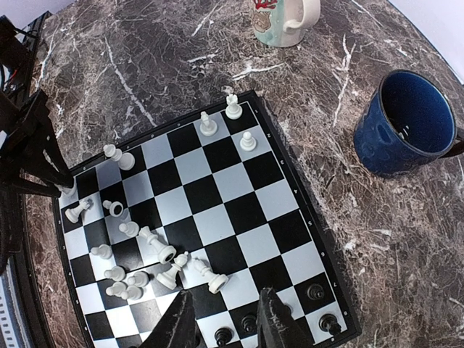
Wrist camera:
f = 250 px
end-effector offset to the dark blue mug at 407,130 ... right: 20.2 centimetres, then up: 3.6 centimetres, then forward: 16.2 centimetres
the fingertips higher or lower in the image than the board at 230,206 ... lower
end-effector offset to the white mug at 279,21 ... right: 6.4 centimetres, then up: 14.4 centimetres, then forward: 25.0 centimetres
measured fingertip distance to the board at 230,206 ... 14.0 centimetres
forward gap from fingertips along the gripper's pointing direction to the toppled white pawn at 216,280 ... 7.7 centimetres
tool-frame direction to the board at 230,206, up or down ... down
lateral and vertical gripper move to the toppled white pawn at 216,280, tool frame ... left: 0.8 centimetres, then down: 7.9 centimetres
